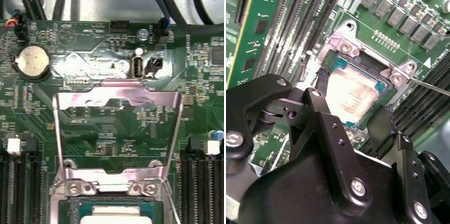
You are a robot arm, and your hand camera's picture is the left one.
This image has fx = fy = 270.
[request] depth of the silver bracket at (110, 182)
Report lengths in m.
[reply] Looks like 0.161 m.
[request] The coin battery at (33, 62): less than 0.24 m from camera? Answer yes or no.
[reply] Yes.
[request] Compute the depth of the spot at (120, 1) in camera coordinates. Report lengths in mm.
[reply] The camera is 201 mm from the spot at (120, 1).
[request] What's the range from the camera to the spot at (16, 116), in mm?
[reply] 167 mm, roughly.
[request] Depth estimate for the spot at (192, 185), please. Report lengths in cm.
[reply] The camera is 16.7 cm from the spot at (192, 185).
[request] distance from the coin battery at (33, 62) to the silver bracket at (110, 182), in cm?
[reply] My estimate is 8.9 cm.
